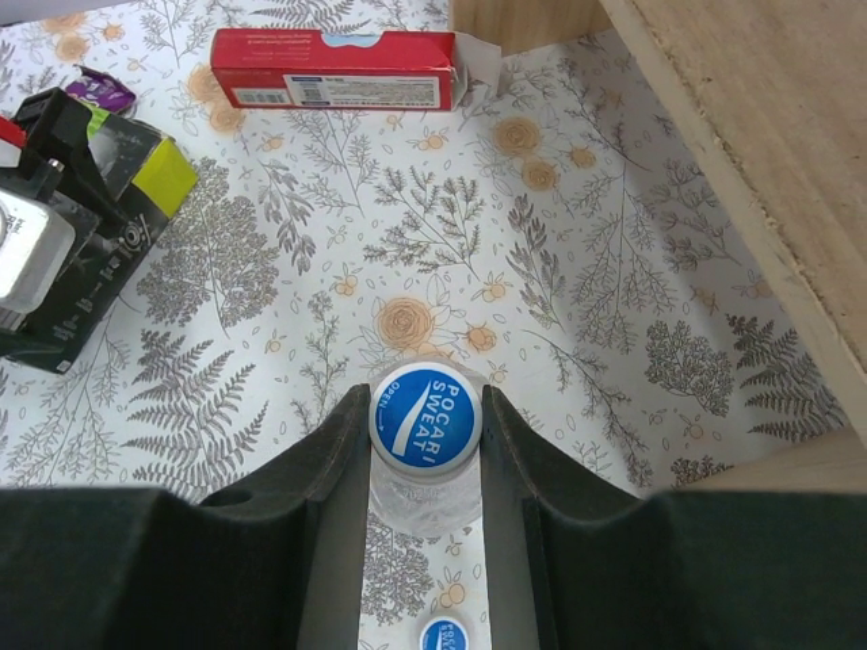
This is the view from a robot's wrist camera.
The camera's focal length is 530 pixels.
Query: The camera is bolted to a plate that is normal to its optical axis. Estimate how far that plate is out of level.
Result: Around 20 degrees.
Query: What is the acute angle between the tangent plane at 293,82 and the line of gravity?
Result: Around 1 degree.
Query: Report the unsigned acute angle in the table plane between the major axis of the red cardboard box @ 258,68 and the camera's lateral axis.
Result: Around 3 degrees.
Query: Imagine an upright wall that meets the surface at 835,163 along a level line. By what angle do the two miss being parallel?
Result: Around 90 degrees.
